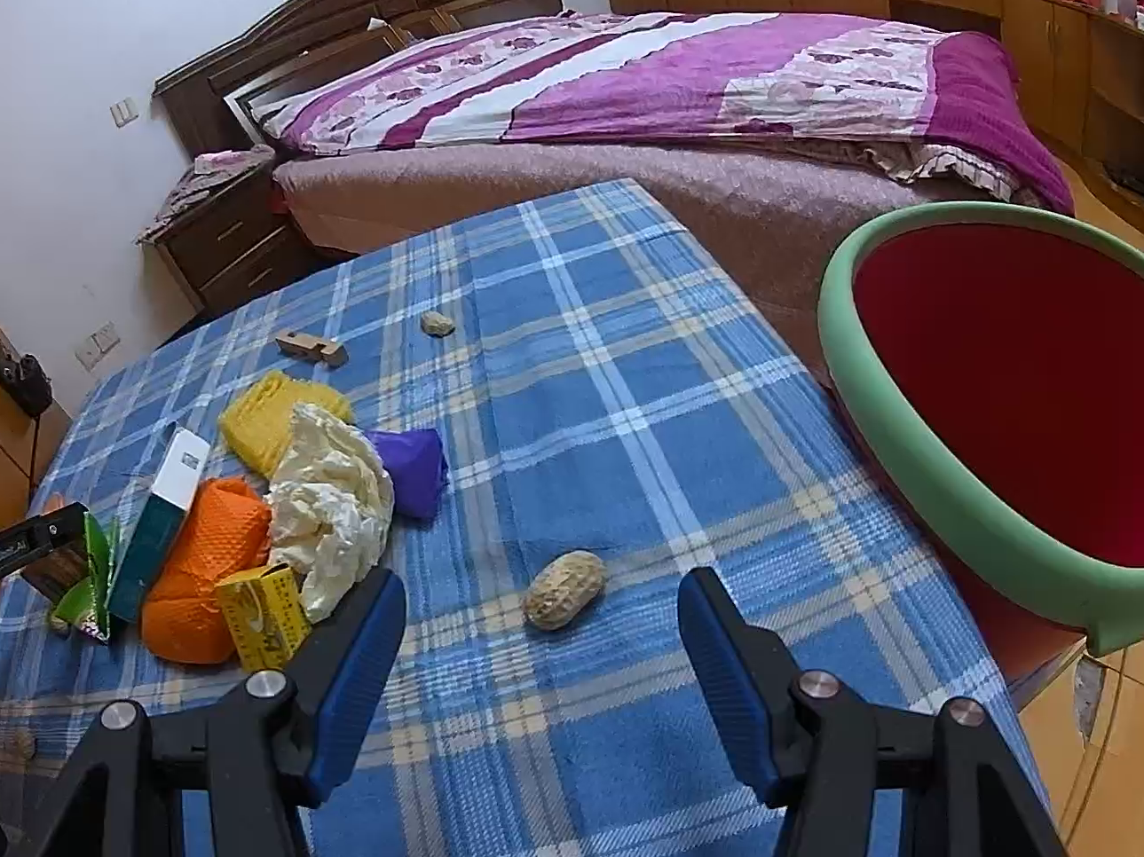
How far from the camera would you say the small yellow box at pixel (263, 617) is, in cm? Around 15.8 cm.
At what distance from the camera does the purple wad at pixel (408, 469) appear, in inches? It's 8.1 in away.
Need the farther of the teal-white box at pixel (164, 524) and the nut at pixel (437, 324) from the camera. The nut is the more distant one.
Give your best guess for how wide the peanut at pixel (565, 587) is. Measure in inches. The peanut at pixel (565, 587): about 0.7 in.
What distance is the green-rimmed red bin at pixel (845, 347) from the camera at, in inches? Somewhere near 7.1 in.
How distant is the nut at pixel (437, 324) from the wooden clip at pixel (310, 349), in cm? About 8.9 cm apart.
